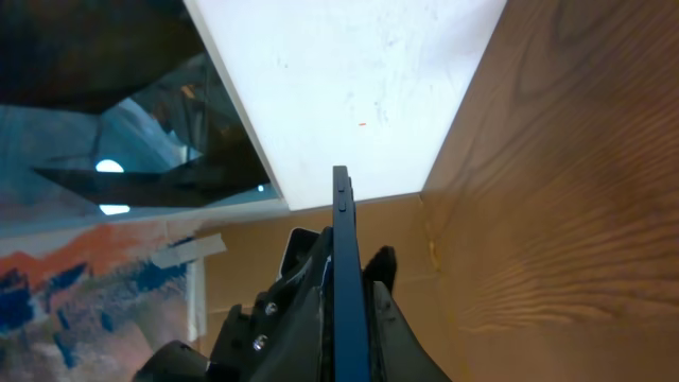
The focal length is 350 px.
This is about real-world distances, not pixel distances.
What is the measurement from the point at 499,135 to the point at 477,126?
6.3 cm

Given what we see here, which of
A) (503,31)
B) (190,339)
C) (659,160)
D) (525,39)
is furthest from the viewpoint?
(190,339)

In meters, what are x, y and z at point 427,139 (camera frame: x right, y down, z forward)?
(0.179, -0.098, 0.680)

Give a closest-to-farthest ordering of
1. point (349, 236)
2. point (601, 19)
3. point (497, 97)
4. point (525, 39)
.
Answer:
point (349, 236) < point (601, 19) < point (525, 39) < point (497, 97)

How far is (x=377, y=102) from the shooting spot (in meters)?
0.56

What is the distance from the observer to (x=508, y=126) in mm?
443

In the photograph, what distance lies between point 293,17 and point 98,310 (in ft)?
2.75

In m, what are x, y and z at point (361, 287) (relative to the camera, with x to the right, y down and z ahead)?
(0.006, 0.025, 0.089)

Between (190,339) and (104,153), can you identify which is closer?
(104,153)

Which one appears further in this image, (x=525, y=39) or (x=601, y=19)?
(x=525, y=39)

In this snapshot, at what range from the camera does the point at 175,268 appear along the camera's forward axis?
34.10 inches

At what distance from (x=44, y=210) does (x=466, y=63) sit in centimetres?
104.1

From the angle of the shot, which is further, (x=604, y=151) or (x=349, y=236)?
(x=604, y=151)

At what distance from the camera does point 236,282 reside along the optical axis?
852 millimetres

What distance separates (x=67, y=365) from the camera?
30.97 inches

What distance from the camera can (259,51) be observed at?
0.45 meters

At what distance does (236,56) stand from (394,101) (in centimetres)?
25.4

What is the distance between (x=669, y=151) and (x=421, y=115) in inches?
15.20

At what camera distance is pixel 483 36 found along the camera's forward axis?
17.81 inches

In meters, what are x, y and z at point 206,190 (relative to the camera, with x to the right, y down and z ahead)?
(-0.325, 0.003, 0.862)

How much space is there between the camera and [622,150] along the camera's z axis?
27.9cm

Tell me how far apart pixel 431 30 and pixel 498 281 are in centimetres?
38.4

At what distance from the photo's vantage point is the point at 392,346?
0.06m
